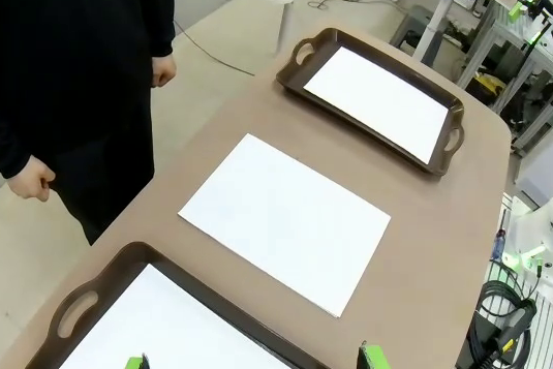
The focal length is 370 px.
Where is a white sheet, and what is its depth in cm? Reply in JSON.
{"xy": [307, 231], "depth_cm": 59.5}
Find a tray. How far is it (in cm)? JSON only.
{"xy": [295, 73], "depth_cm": 73.4}
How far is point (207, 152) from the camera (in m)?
0.643
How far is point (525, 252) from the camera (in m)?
0.733
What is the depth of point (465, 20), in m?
2.482
